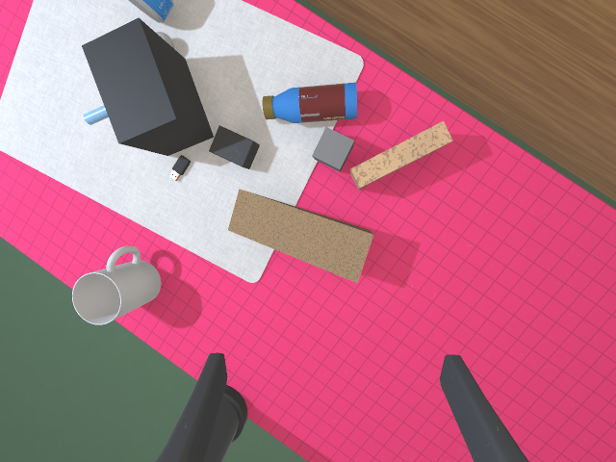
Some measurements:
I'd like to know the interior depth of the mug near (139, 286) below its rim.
8.9 centimeters.

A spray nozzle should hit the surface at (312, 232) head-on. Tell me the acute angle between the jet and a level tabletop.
72 deg.

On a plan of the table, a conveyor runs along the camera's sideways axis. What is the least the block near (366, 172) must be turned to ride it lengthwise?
27 deg.

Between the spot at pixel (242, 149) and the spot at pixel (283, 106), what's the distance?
8.0 centimeters.

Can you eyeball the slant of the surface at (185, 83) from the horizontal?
90 deg.

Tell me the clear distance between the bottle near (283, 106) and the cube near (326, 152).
1.2 centimeters.

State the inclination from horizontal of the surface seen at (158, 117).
0 deg.

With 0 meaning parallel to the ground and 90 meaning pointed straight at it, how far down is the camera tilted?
81 deg.

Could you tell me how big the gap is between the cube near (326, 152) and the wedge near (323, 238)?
6.6 centimeters.

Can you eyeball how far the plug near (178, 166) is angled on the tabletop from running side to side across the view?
54 deg.

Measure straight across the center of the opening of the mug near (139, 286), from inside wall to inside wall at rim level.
6.8 centimeters.

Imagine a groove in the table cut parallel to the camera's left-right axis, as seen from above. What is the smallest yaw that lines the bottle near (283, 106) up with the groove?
2 deg.

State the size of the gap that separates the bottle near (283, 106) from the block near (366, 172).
5.8 centimeters.

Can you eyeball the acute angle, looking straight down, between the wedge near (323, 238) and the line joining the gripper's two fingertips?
17 deg.

